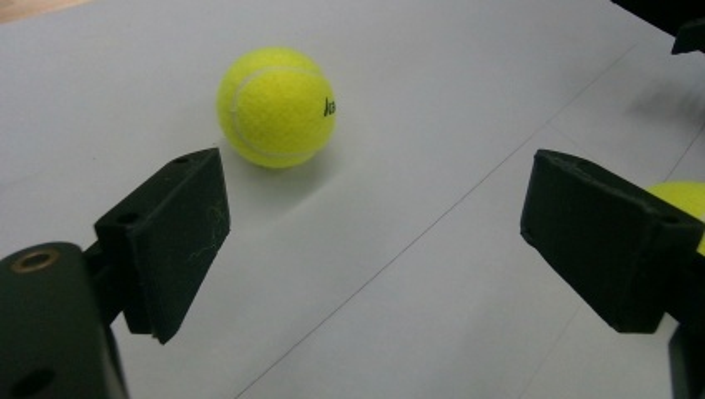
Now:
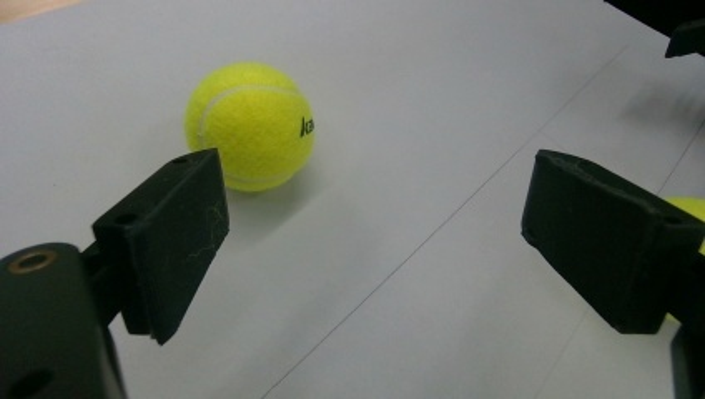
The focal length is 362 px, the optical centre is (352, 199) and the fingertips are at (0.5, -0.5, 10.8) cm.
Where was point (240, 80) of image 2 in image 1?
[270, 61]
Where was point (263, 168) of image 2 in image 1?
[290, 144]
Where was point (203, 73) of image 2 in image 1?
[236, 56]
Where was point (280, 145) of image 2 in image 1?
[306, 122]
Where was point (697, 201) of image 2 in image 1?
[699, 185]
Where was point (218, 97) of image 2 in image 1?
[250, 76]
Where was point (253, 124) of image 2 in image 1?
[282, 102]
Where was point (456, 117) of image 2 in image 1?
[466, 107]
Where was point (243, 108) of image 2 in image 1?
[273, 87]
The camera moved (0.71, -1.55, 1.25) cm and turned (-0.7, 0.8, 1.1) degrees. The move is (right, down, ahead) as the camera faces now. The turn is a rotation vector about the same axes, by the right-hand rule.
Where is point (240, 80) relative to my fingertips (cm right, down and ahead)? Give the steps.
In image 1: (270, 61)
Lens distortion: small
Corrected for the turn = (270, 61) rotated by (0.7, -0.8, -1.1) degrees = (262, 57)
Disparity in y = 57 − 80 = -23 px
Pixels from centre = 57 − 199 = -142 px
Depth = (focal length × move down − pixels from centre × move ahead) / disparity = (362 × (-1.55) − (-142) × 1.25) / (-23) = (-561.1 − (-177.5)) / (-23) = -383.6 / (-23) = 16.7 cm
Right of the camera = (x − centre x) × depth / focal length = (240 − 352) × 16.7 / 362 = -5.2 cm
Down from the camera = (y − centre y) × depth / focal length = (80 − 199) × 16.7 / 362 = -5.5 cm
From the fingertips = (right, down, depth) − fingertips = (-5.2, -5.5, 16.7) − (0.5, -0.5, 10.8) = (-5.7, -5.0, 5.9) cm
Between the fingers? no
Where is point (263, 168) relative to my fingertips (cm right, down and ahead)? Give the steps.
In image 1: (290, 144)
Lens distortion: small
Corrected for the turn = (290, 144) rotated by (0.7, -0.8, -1.1) degrees = (284, 141)
Disparity in y = 141 − 168 = -27 px
Pixels from centre = 141 − 199 = -58 px
Depth = (focal length × move down − pixels from centre × move ahead) / disparity = (362 × (-1.55) − (-58) × 1.25) / (-27) = (-561.1 − (-72.5)) / (-27) = -488.6 / (-27) = 18.1 cm
Right of the camera = (x − centre x) × depth / focal length = (263 − 352) × 18.1 / 362 = -4.5 cm
Down from the camera = (y − centre y) × depth / focal length = (168 − 199) × 18.1 / 362 = -1.6 cm
From the fingertips = (right, down, depth) − fingertips = (-4.5, -1.6, 18.1) − (0.5, -0.5, 10.8) = (-5.0, -1.1, 7.3) cm
Between the fingers? no
